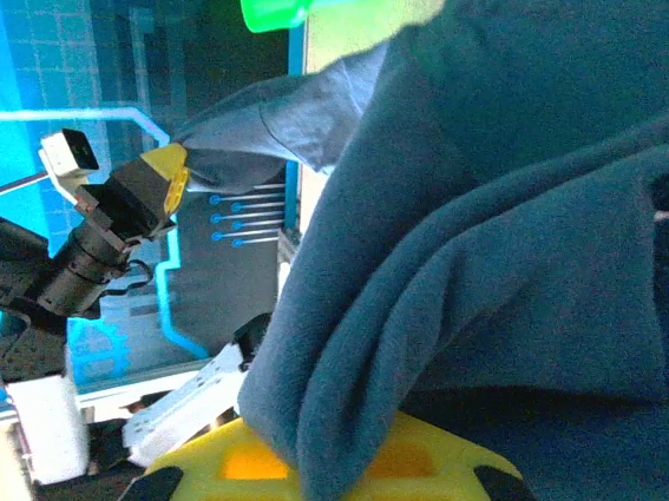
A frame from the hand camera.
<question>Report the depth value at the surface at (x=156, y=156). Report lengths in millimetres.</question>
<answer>416 millimetres</answer>
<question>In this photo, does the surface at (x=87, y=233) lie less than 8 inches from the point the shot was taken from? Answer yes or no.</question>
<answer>no</answer>
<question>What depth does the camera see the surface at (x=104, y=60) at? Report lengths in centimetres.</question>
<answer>67.4 centimetres</answer>
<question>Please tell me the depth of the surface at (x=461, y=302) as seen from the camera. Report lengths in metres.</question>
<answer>0.088 metres</answer>
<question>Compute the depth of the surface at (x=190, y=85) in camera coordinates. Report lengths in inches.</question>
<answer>29.0 inches</answer>
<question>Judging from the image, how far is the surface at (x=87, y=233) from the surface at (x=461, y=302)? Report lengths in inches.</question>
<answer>16.3 inches</answer>
